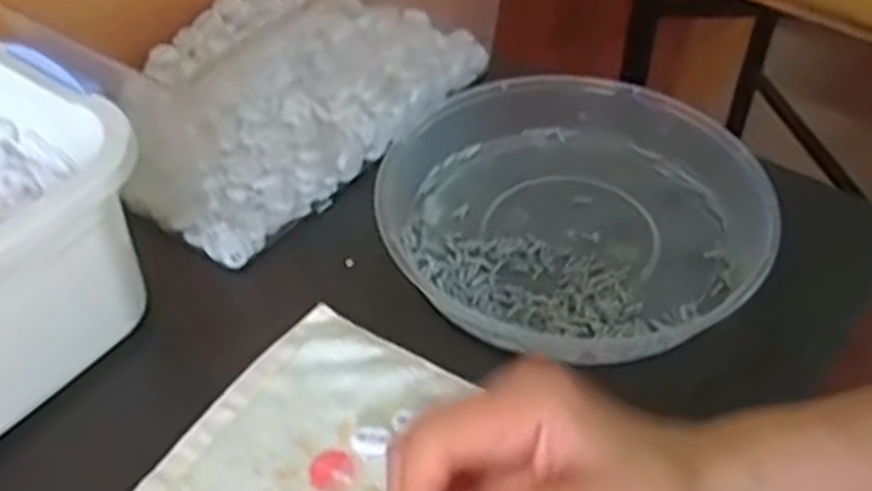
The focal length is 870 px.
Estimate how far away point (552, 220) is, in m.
0.520
